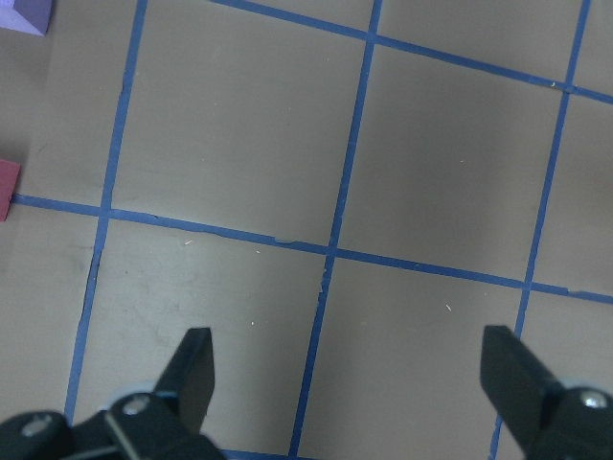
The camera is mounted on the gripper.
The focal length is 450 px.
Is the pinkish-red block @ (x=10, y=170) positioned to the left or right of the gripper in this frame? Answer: left
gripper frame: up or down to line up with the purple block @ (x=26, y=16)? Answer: up
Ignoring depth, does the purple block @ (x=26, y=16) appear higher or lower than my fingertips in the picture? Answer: higher
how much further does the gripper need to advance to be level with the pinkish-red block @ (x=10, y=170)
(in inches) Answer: 10.7
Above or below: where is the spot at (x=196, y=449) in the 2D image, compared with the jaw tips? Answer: below
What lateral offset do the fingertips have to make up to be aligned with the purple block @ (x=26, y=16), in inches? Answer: 11.1 left
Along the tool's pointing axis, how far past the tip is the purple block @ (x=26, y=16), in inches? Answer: 11.2
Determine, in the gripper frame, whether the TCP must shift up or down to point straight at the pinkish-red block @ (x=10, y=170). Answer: up
